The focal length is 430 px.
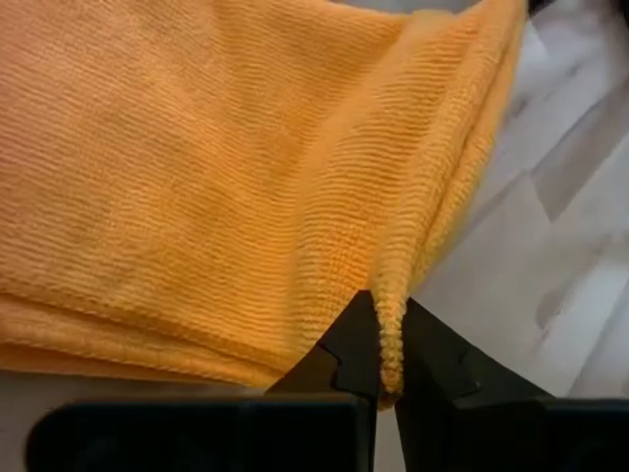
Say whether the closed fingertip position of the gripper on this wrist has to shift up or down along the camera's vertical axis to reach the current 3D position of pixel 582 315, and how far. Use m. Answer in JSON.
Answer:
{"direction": "down", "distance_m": 0.035}

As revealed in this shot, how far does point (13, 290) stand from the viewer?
122mm

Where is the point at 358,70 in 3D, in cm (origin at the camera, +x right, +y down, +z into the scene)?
(1.9, -6.9, 17.6)

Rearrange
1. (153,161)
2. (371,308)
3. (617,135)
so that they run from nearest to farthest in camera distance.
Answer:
1. (371,308)
2. (153,161)
3. (617,135)

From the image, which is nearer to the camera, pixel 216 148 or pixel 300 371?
pixel 300 371

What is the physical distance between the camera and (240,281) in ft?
0.505

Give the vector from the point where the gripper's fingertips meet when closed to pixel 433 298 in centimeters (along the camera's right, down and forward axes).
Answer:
(4.1, 1.2, 10.3)

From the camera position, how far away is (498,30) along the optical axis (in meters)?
0.146

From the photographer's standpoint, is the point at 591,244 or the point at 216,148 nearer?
the point at 216,148

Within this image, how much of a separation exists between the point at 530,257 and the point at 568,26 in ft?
0.752

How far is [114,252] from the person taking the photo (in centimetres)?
13.7

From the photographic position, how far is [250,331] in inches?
5.74

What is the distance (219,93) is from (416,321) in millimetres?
126

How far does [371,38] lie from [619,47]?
379mm

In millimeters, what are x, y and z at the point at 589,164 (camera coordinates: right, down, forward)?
(221, -57, 322)

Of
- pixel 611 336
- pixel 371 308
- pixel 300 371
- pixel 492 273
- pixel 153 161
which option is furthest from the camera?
pixel 611 336

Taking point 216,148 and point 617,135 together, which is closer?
point 216,148

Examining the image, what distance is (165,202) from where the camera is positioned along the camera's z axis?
0.150 meters

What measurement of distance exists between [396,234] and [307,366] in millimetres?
53

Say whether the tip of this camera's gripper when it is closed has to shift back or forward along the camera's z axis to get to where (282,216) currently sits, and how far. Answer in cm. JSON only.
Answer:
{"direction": "forward", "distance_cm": 5.9}

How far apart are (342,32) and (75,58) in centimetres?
9.9

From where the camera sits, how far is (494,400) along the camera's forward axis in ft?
0.180

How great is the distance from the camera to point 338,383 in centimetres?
6.1

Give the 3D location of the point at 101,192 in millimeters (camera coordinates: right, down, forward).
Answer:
(-67, -14, 141)

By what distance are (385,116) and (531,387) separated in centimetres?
10.0

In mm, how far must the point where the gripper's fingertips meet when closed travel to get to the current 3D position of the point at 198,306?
69

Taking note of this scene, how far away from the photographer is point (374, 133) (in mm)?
137
